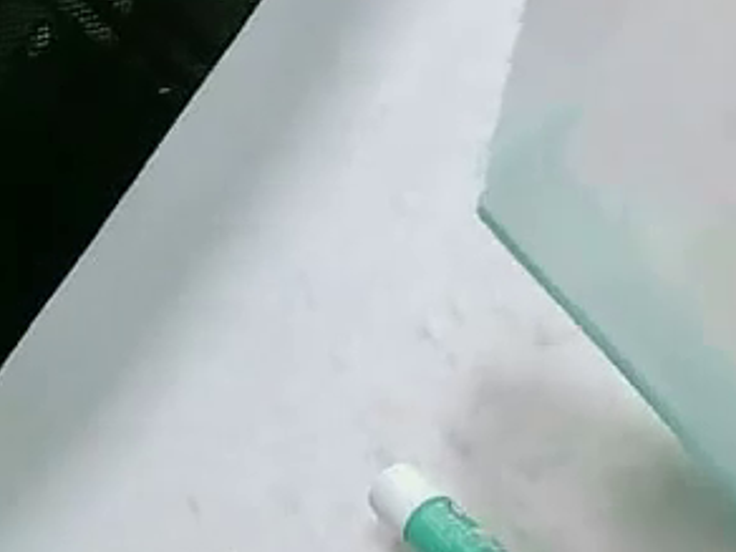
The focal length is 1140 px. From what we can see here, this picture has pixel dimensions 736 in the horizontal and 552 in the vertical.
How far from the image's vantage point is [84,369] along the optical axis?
0.549m

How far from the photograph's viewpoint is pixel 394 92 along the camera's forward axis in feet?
1.639

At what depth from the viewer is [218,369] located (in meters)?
0.483

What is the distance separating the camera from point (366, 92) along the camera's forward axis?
0.511 m

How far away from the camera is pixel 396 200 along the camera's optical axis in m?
0.464

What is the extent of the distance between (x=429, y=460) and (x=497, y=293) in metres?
0.064

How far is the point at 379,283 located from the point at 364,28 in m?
0.147

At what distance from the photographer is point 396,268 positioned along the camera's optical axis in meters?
0.444

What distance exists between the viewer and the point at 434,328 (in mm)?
415

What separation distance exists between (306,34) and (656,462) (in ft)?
1.020

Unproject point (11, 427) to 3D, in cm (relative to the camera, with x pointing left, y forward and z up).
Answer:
(18.2, 56.8, -7.7)

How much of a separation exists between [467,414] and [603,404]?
0.051m

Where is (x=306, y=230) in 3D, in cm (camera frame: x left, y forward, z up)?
(2.7, 49.0, 1.9)

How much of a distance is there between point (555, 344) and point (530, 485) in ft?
0.163

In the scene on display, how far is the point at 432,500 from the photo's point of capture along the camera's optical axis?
13.59 inches

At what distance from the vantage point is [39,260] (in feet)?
2.167

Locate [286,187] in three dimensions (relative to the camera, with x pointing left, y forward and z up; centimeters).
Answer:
(3.7, 51.5, 3.9)

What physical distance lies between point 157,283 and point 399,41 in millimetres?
158
